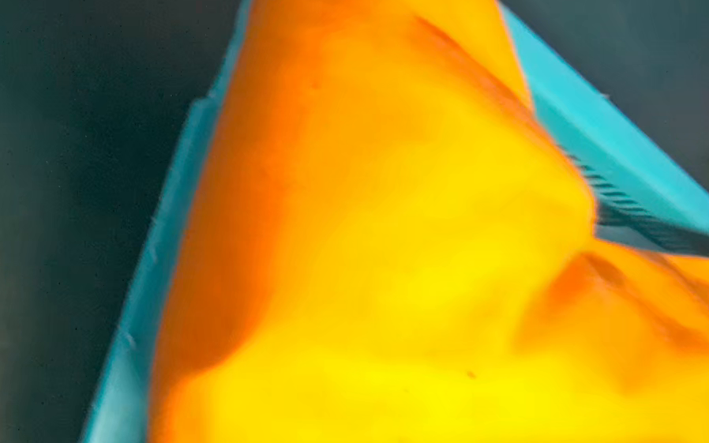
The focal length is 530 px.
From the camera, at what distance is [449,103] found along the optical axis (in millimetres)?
129

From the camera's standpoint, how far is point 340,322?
0.422 ft

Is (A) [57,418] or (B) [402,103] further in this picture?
(A) [57,418]

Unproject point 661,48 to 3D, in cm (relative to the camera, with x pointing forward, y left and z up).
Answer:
(42.8, -20.6, 11.3)

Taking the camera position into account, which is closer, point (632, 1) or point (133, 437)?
point (133, 437)

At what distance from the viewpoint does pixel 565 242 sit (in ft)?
0.588

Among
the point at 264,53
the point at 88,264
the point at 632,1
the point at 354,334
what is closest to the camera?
the point at 264,53

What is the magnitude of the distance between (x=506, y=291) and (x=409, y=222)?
5.3 centimetres

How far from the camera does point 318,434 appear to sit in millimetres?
146

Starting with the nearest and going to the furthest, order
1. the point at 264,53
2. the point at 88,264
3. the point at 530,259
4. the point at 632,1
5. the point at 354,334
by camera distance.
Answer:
the point at 264,53 → the point at 354,334 → the point at 530,259 → the point at 88,264 → the point at 632,1

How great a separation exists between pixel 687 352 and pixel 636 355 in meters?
0.029

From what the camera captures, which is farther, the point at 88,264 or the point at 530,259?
the point at 88,264

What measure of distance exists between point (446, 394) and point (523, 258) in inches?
1.76

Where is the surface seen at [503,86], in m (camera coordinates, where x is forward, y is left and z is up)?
(0.150, -0.036, 0.033)

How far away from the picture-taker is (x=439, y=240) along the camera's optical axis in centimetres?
14.2

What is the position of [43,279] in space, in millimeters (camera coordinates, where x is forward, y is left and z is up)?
(193, 126, -22)

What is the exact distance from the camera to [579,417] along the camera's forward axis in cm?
22.5

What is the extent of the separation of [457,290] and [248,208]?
7.2 centimetres

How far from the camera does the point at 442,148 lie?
0.433ft

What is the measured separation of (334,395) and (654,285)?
0.173m

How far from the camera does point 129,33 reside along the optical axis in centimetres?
19.8

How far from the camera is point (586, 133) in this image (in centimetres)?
22.3

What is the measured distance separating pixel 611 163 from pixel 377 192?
152mm
